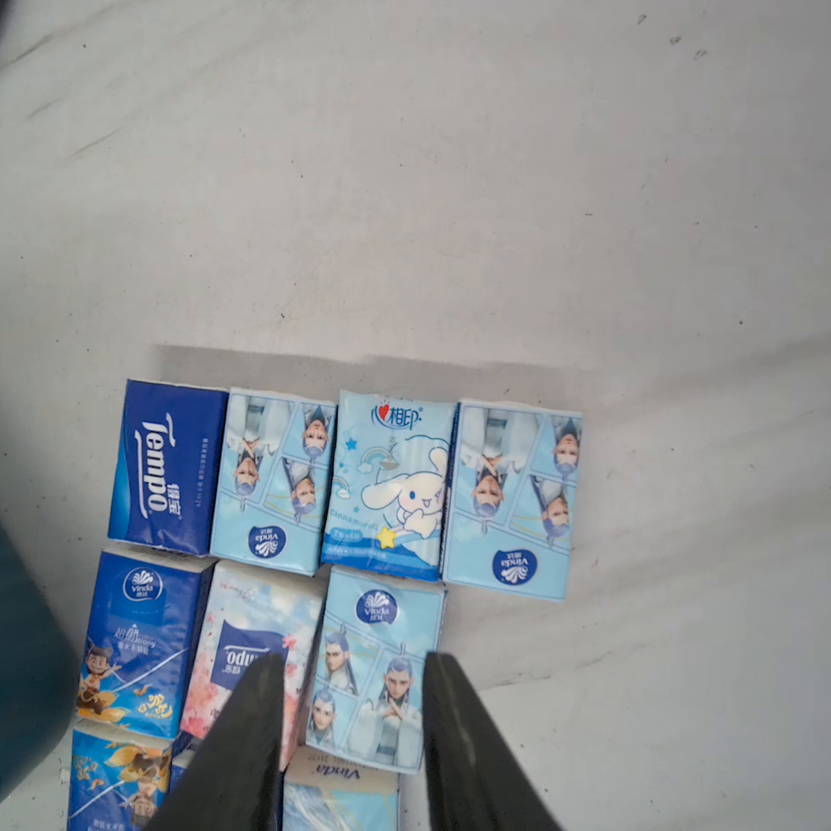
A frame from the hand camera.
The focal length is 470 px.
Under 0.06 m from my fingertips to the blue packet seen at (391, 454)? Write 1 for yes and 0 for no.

0

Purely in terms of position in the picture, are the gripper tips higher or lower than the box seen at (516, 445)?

Lower.

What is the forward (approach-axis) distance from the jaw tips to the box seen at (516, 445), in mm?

107 mm.

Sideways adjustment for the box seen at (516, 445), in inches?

Right: 2.7 in.

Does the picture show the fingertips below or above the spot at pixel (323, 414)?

Below.

